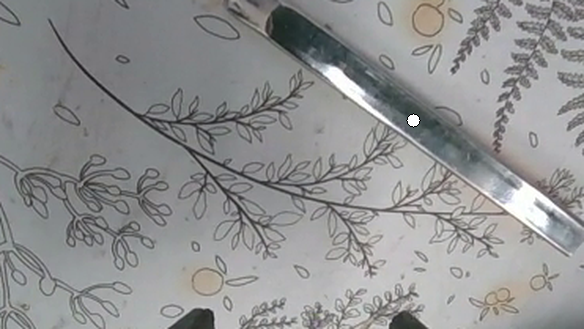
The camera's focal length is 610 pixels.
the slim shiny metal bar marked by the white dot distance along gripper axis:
51 millimetres.
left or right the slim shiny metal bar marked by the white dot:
Right.
